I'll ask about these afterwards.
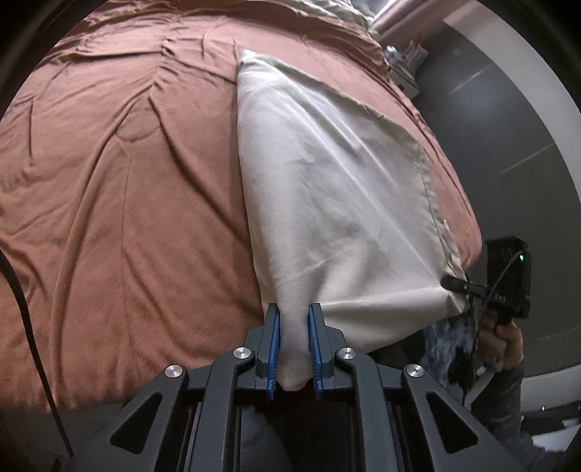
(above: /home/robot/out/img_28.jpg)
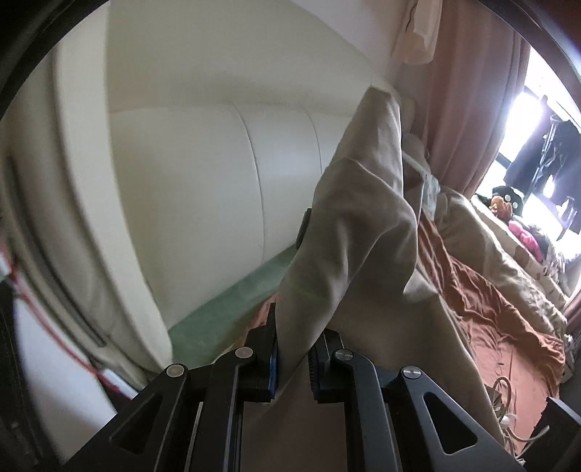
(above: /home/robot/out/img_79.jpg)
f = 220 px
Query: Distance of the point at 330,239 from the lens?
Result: 88 mm
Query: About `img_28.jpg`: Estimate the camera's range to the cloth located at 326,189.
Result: 185 mm
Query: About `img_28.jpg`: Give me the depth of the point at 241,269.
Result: 178 mm
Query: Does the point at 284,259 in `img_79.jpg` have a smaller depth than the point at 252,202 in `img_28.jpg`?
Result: No
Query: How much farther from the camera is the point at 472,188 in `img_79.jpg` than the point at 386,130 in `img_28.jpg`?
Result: 721 mm
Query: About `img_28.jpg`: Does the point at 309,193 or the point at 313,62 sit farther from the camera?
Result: The point at 313,62
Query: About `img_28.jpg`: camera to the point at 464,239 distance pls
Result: 477 mm
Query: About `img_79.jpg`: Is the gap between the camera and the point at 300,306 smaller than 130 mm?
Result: Yes
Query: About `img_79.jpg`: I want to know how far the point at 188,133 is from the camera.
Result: 245 mm
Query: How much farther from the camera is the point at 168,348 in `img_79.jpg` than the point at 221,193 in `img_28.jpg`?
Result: 131 mm
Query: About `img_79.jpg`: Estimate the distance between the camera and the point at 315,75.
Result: 387 mm
